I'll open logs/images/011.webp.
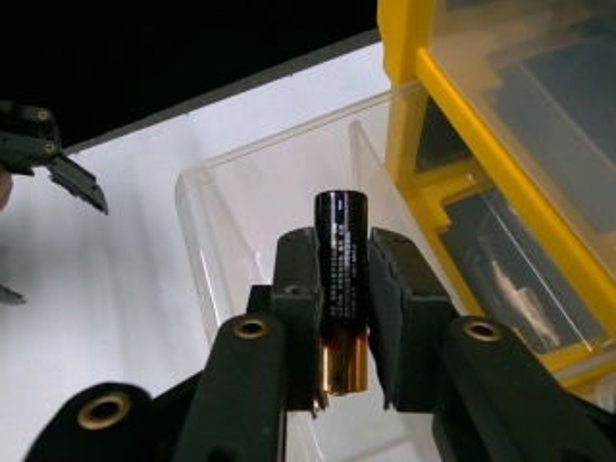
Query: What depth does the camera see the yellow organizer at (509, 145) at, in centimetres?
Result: 13.2 cm.
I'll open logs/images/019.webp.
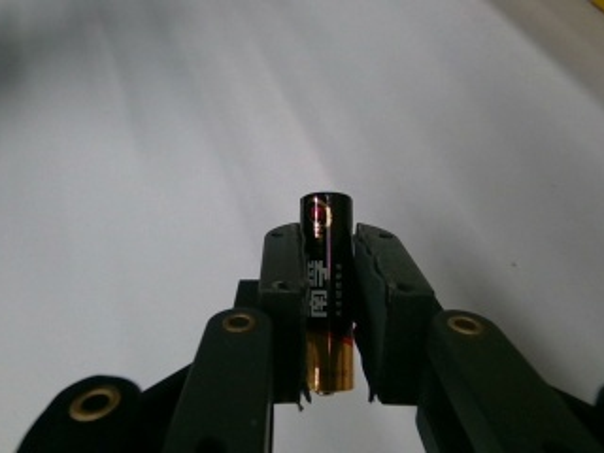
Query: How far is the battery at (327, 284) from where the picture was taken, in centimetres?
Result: 9.1 cm.
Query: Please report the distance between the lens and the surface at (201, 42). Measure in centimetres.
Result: 23.7 cm.
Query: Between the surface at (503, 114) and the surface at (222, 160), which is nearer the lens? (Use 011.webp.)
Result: The surface at (503, 114).
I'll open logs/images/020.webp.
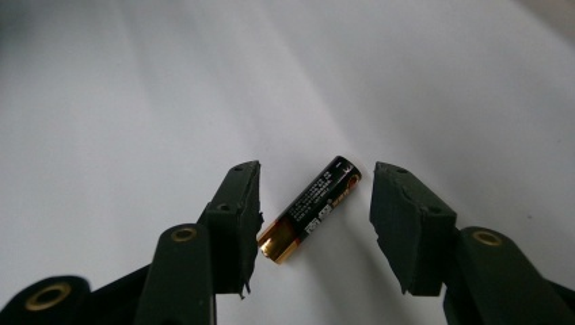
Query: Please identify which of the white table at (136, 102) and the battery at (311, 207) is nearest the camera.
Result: The battery.
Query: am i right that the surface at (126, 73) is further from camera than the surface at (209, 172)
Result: Yes.
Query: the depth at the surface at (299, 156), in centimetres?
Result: 13.8 cm.
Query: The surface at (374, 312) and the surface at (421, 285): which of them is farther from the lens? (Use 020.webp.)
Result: The surface at (374, 312).
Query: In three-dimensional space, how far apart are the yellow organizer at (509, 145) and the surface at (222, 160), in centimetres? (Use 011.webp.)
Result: 10.6 cm.
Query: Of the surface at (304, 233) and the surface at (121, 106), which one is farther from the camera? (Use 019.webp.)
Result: The surface at (121, 106).
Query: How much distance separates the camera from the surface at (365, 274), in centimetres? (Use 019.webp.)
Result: 8.6 cm.
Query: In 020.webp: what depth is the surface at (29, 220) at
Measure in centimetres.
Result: 15.9 cm.
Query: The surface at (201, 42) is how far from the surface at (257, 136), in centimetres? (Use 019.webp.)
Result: 8.3 cm.
